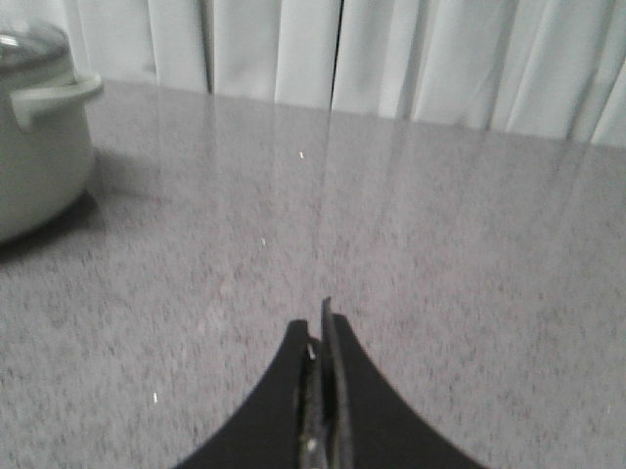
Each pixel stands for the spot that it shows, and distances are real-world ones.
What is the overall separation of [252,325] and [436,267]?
0.537 feet

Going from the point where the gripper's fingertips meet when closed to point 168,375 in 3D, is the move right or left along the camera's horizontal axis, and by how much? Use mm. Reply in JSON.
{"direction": "left", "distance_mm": 84}

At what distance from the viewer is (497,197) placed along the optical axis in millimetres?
519

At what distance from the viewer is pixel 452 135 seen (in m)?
0.690

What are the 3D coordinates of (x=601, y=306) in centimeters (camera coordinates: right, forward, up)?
(22.0, 36.8, -6.3)

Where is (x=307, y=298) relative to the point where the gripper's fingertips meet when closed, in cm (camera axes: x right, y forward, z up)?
(-0.5, 23.0, -2.2)

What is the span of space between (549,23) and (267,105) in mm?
403

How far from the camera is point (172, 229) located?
0.412 metres

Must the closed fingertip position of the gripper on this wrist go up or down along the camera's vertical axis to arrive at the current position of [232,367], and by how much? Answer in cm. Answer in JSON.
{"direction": "down", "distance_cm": 5.4}

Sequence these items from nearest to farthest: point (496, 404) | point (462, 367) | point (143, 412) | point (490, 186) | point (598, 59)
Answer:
1. point (143, 412)
2. point (496, 404)
3. point (462, 367)
4. point (490, 186)
5. point (598, 59)

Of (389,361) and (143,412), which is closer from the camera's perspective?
(143,412)

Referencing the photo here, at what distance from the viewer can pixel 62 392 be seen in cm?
26.2

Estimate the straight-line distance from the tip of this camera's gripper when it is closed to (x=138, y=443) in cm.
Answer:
17.0

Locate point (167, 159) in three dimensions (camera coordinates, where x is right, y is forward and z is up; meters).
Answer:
(-0.158, 0.536, 0.071)

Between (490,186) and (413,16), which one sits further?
(413,16)

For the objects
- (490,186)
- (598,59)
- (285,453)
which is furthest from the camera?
(598,59)

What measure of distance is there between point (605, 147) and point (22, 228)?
28.70 inches

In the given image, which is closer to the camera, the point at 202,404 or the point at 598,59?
the point at 202,404

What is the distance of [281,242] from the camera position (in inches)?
16.05

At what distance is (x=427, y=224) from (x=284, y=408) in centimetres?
39.9

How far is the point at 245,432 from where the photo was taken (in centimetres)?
7.0

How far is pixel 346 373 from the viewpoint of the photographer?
8.6 cm

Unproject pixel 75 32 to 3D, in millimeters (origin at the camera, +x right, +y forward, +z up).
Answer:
(-371, 771, 303)

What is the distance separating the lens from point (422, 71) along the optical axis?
2.329 feet

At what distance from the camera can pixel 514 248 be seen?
1.412 feet

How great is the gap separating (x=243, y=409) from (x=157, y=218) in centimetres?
37.2

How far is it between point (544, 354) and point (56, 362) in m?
0.302
